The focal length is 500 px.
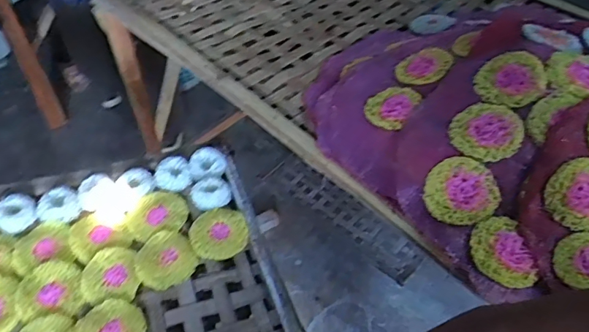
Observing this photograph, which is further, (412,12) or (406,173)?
(412,12)

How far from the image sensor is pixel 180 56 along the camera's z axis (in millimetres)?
787

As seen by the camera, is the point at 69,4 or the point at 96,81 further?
the point at 96,81

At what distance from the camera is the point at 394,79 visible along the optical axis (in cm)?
69.6

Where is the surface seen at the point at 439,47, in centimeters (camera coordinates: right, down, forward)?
(20.6, -16.8, 70.4)

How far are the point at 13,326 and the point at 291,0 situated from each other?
2.232 ft

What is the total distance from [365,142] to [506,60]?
19.6 centimetres

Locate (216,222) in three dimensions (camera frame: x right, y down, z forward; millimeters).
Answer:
(-102, 75, 652)

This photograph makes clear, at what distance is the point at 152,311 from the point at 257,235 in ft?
0.510

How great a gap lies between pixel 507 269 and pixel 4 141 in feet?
7.050

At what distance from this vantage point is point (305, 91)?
29.21 inches

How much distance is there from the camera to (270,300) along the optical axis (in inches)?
23.08

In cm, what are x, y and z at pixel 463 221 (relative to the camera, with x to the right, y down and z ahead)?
(19.1, 6.2, 55.9)

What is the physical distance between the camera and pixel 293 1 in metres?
0.912

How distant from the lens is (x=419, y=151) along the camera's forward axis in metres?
0.584

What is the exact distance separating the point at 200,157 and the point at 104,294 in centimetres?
22.3

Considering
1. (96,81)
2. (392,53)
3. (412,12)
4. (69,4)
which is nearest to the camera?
(392,53)

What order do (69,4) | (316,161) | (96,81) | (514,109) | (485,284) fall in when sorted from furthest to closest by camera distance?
(96,81) → (69,4) → (316,161) → (514,109) → (485,284)

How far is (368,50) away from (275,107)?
0.613 ft

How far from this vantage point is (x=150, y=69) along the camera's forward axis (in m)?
1.130

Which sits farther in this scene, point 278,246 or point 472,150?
point 278,246

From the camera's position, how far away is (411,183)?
57.9cm

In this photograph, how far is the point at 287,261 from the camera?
1.615 meters
